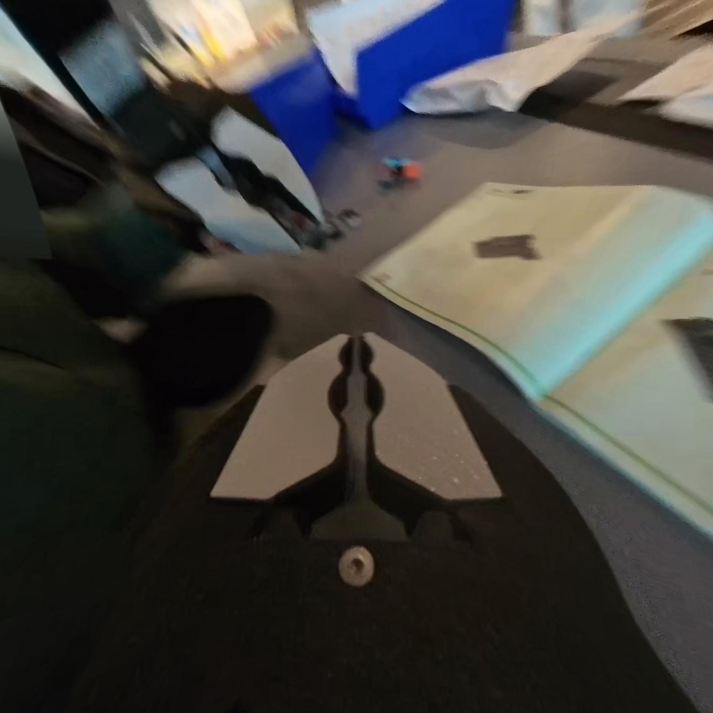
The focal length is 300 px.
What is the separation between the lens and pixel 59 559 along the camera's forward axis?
0.173m

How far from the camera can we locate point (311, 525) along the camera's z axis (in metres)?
0.179

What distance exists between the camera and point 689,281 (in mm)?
182

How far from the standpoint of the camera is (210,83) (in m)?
0.198

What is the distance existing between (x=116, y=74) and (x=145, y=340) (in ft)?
0.743

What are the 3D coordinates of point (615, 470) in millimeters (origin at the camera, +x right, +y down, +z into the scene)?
(126, 55, 145)

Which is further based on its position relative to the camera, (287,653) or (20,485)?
(20,485)

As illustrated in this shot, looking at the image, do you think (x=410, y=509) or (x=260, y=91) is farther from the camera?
(x=260, y=91)

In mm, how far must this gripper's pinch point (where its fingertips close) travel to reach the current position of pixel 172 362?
225

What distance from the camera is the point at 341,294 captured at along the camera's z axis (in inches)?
11.46

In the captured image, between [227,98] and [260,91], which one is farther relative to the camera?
[260,91]

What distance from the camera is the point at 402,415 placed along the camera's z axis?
8.4 centimetres

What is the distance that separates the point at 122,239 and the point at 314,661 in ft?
1.248

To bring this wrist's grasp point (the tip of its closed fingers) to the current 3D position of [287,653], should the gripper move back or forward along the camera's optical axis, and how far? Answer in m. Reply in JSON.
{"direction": "back", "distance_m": 0.103}

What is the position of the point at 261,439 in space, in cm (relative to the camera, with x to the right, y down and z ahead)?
(-2.5, 2.1, 7.7)

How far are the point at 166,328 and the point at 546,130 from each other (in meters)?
0.479

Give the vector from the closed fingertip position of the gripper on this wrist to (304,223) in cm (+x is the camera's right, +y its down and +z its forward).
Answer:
(-4.2, -9.8, 9.5)

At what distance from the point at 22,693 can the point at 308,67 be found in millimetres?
691

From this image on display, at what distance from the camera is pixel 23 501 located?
16.6 cm

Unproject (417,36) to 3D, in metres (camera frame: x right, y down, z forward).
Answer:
(0.090, -0.474, 0.443)

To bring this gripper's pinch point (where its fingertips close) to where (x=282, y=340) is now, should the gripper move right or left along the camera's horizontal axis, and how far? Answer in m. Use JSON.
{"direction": "left", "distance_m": 0.069}

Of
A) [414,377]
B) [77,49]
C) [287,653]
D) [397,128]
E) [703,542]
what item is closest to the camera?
[287,653]

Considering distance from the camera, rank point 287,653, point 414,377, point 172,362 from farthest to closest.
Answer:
1. point 172,362
2. point 414,377
3. point 287,653

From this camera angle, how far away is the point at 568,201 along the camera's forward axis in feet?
0.788

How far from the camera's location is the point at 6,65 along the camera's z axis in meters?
1.588

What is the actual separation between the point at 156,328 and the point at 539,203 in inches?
15.61

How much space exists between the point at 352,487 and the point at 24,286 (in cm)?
28.8
